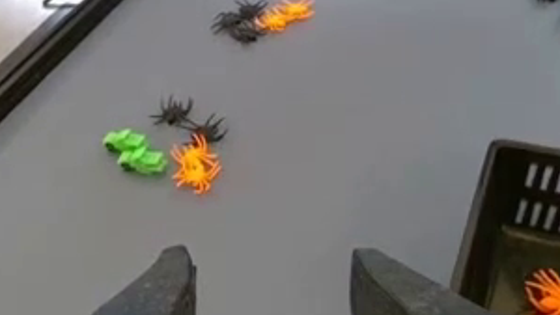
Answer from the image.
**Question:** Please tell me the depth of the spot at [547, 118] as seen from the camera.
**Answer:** 409 millimetres

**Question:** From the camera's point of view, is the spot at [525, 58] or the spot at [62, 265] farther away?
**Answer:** The spot at [525, 58]

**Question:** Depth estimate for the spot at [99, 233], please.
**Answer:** 369 millimetres

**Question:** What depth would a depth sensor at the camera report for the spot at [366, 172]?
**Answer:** 388 millimetres

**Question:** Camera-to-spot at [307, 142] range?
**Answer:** 413 millimetres

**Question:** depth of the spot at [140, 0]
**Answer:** 573 millimetres

